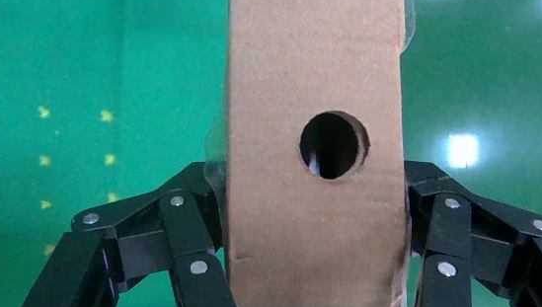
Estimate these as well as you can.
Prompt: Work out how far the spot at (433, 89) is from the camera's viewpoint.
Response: Roughly 69.5 cm.

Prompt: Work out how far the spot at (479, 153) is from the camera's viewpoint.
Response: Roughly 69.1 cm.

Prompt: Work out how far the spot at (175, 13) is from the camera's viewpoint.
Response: Roughly 59.8 cm.

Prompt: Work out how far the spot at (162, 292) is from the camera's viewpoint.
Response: Roughly 53.7 cm.

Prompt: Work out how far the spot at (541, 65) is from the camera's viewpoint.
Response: Roughly 75.3 cm.

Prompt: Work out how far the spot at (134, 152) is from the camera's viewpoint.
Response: Roughly 55.7 cm.

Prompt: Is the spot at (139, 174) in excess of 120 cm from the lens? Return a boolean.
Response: False

